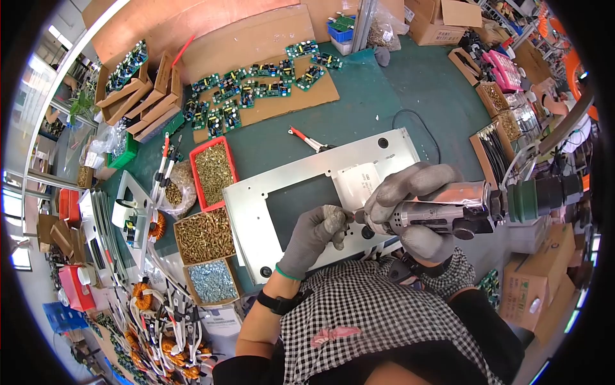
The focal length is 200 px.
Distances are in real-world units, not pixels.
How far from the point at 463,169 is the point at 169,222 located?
1.06 meters

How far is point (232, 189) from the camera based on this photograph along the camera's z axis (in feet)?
1.40

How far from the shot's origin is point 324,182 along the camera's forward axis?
552mm

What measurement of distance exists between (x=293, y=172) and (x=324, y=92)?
1.150ft

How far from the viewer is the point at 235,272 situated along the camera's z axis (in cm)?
50.4

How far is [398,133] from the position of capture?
0.43 m

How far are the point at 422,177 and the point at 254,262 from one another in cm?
37.7

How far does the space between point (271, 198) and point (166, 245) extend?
440 millimetres

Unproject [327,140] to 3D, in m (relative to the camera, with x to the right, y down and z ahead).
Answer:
(0.069, -0.134, 0.583)

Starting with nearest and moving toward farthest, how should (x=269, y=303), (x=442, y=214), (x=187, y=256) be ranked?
(x=442, y=214) < (x=269, y=303) < (x=187, y=256)

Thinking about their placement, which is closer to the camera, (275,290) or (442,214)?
(442,214)

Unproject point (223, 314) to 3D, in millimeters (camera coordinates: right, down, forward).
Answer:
(-267, 426, 506)

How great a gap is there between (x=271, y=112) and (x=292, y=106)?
2.83 inches

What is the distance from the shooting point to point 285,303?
0.961 feet

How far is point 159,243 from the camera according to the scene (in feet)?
1.81

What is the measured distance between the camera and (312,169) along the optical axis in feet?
1.38

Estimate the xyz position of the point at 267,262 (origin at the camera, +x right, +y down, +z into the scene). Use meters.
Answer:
(-0.079, 0.166, 0.392)

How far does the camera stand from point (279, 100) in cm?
61.0

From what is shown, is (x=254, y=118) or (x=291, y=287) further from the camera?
(x=254, y=118)

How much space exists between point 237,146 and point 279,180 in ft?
0.86

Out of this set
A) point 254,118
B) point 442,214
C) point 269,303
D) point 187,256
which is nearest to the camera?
point 442,214

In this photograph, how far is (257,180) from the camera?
42.5cm
